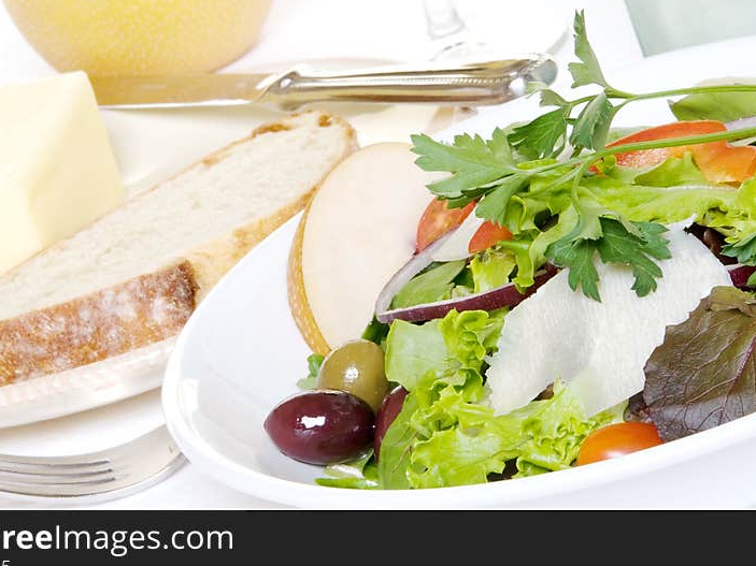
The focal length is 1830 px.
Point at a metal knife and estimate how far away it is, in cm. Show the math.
Position in the image: (333, 85)
Endpoints: (95, 91), (553, 78)
Span in the image = sqrt((553 - 95)^2 + (91 - 78)^2) = 458 px
Actual span ≈ 16.9 cm
Distance = focal length * actual span / span in the image = 1830 * 16.9 / 458 = 67.5 cm
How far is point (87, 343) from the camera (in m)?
0.575
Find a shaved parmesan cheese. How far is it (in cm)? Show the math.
Position in the image: (598, 331)
Endpoints: (488, 391), (721, 264)
Span in the image = sqrt((721 - 488)^2 + (391 - 264)^2) = 265 px
Actual span ≈ 5.9 cm
Distance = focal length * actual span / span in the image = 1830 * 5.9 / 265 = 40.7 cm
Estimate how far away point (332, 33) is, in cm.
84.8
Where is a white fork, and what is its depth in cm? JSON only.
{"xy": [52, 470], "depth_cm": 47.0}
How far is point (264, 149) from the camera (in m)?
0.675
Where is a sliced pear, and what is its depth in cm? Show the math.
Position in the image: (355, 242)
Endpoints: (308, 343), (400, 143)
Span in the image = sqrt((400 - 308)^2 + (343 - 143)^2) = 220 px
Actual span ≈ 6.0 cm
Distance = focal length * actual span / span in the image = 1830 * 6.0 / 220 = 49.9 cm
